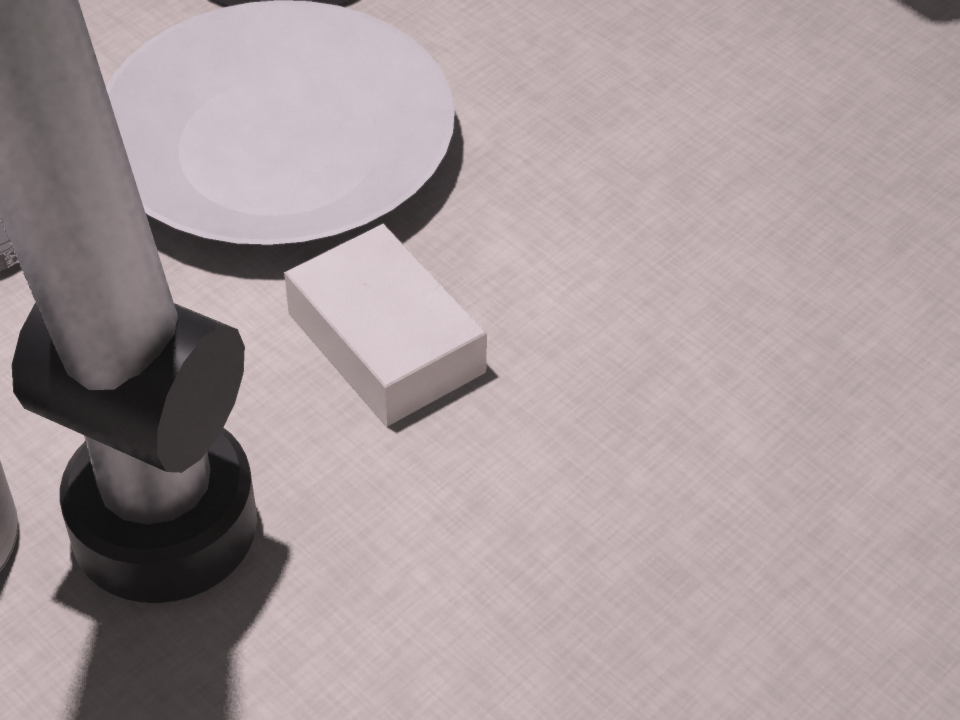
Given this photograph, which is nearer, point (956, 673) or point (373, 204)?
point (956, 673)

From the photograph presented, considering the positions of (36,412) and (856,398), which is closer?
(36,412)

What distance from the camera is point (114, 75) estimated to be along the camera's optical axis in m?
0.847

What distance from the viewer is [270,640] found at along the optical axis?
676mm

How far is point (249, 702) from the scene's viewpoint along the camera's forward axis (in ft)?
2.160

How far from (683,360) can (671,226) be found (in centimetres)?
8.1

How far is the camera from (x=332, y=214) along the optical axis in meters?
0.808

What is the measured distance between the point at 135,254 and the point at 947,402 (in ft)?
1.207

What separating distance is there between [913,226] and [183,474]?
367mm

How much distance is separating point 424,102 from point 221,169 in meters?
0.102

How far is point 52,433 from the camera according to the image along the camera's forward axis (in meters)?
0.738

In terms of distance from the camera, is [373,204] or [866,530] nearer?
[866,530]

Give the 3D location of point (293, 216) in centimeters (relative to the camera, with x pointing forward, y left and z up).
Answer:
(81.3, 8.6, 6.6)

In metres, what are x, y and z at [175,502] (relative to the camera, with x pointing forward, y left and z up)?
(0.662, 0.114, -0.053)

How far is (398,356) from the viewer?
73.1cm

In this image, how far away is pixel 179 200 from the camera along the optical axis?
2.661ft

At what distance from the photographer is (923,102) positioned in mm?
876
